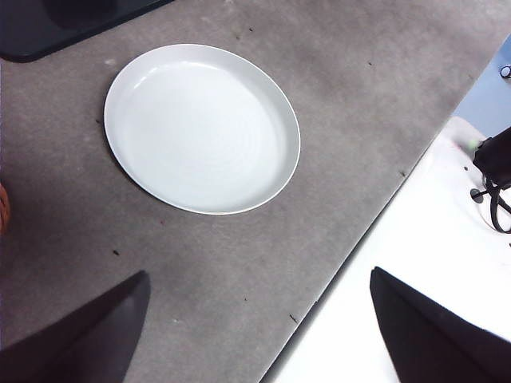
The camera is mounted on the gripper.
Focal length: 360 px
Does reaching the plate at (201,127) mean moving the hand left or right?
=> left
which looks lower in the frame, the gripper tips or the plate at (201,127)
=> the gripper tips
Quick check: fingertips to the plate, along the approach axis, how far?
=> ~25.2 centimetres
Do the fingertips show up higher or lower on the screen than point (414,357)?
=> higher
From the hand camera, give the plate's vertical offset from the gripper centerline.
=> up: 0.6 centimetres
